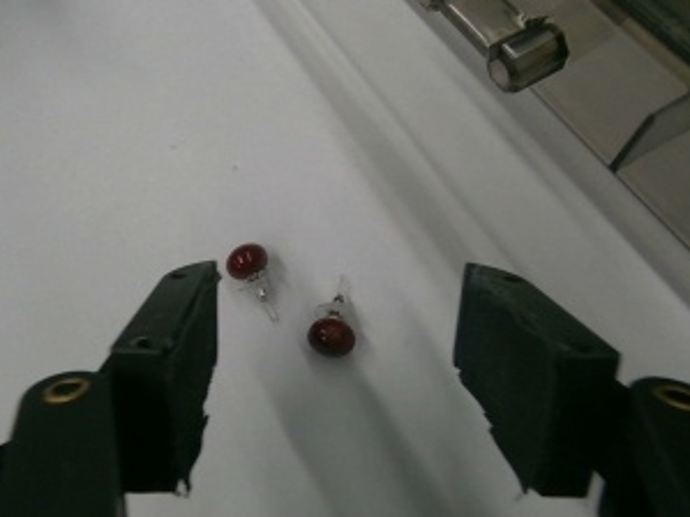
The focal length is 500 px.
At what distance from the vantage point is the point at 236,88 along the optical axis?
16.0cm

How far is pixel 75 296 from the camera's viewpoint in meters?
0.136

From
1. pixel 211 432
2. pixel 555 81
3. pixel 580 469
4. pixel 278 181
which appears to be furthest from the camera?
pixel 278 181

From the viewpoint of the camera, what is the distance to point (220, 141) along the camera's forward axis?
15.2cm

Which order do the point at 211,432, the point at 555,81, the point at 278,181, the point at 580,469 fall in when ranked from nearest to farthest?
1. the point at 580,469
2. the point at 555,81
3. the point at 211,432
4. the point at 278,181

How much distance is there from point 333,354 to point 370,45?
0.330ft

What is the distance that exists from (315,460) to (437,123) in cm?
9.8

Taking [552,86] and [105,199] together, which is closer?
[552,86]

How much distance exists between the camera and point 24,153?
15.7cm

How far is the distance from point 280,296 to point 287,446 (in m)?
0.038

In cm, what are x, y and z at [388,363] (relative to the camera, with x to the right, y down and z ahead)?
(1.0, 2.6, 12.5)

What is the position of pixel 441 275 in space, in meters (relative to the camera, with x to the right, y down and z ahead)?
(0.024, 0.004, 0.132)

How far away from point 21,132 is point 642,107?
0.576ft

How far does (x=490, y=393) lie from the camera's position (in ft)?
0.278

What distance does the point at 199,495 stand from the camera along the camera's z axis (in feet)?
0.379

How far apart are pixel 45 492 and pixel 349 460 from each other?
82 millimetres

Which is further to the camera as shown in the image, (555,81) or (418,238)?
(418,238)

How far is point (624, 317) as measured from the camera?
126 mm

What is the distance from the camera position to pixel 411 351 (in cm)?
12.5

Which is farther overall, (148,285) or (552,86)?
(148,285)

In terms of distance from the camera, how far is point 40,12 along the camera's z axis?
0.593 ft

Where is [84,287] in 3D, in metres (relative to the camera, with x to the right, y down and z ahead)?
(-0.075, 0.008, 0.137)

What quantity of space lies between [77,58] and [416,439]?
168 mm
